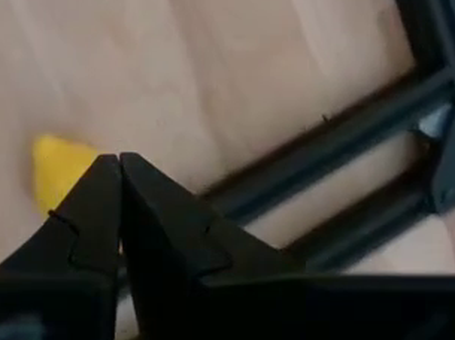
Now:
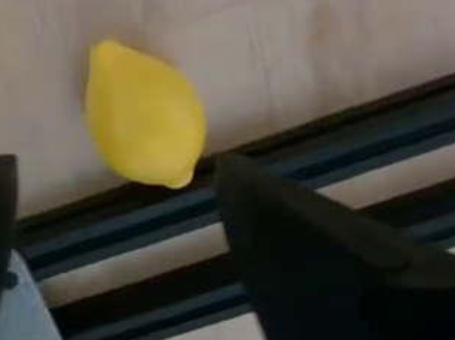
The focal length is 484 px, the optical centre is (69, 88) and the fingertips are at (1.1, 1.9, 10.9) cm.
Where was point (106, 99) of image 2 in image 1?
[50, 181]
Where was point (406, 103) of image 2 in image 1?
[288, 153]
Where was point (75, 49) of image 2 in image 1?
[19, 146]
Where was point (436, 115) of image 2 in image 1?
[309, 157]
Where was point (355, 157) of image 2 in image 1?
[260, 200]
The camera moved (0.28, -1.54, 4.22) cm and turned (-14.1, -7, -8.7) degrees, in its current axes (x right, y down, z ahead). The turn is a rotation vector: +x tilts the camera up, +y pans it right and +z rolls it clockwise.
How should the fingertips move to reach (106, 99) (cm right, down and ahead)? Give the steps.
Same point in image 1: (50, 181)
Lens distortion: small
Without the rotation = (50, 181) rotated by (14.1, 7, 8.7) degrees = (104, 62)
Shift in y = 62 - 99 = -37 px
Pixels from centre = 62 - 88 = -26 px
Depth = (focal length * move down - pixels from centre * move ahead) / shift = (484 * (-1.54) - (-26) * 4.22) / (-37) = (-745.36 - (-109.72)) / (-37) = -635.64 / (-37) = 17.2 cm
Right of the camera = (x - centre x) * depth / focal length = (106 - 69) * 17.2 / 484 = 1.3 cm
Down from the camera = (y - centre y) * depth / focal length = (99 - 88) * 17.2 / 484 = 0.4 cm
Offset = (right, down, depth) - fingertips = (1.3, 0.4, 17.2) - (1.1, 1.9, 10.9) = (0.2, -1.5, 6.3) cm
Between the fingers? no
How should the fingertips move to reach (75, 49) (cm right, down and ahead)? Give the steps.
Same point in image 1: (19, 146)
Lens distortion: small
Without the rotation = (19, 146) rotated by (14.1, 7, 8.7) degrees = (79, 23)
Shift in y = 23 - 49 = -26 px
Pixels from centre = 23 - 88 = -65 px
Depth = (focal length * move down - pixels from centre * move ahead) / shift = (484 * (-1.54) - (-65) * 4.22) / (-26) = (-745.36 - (-274.3)) / (-26) = -471.06 / (-26) = 18.1 cm
Right of the camera = (x - centre x) * depth / focal length = (75 - 69) * 18.1 / 484 = 0.2 cm
Down from the camera = (y - centre y) * depth / focal length = (49 - 88) * 18.1 / 484 = -1.5 cm
Offset = (right, down, depth) - fingertips = (0.2, -1.5, 18.1) - (1.1, 1.9, 10.9) = (-0.9, -3.4, 7.2) cm
Between the fingers? no
